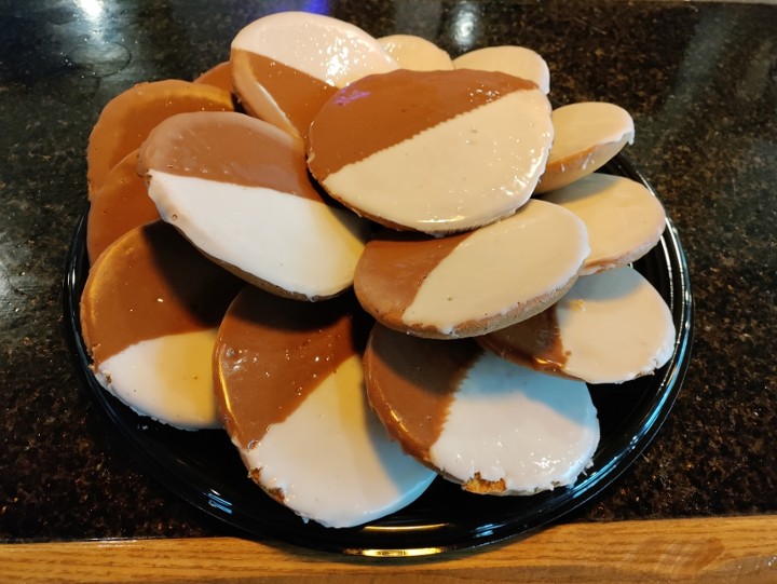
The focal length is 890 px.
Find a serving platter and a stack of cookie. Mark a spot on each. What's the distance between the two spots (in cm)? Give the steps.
Serving platter: pixel (442, 501), depth ~ 38.2 cm
Stack of cookie: pixel (370, 267), depth ~ 37.2 cm
Difference across the image ~ 10.5 cm
Depth difference = 38.2 - 37.2 = 1.0 cm
Total distance = sqrt(difference across the image**2 + depth difference**2) = sqrt(10.5**2 + 1.0**2) = 10.5 cm
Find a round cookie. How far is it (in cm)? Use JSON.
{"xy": [433, 147], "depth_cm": 39.7}
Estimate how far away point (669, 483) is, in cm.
41.8
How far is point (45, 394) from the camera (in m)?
0.434
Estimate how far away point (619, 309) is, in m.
0.399
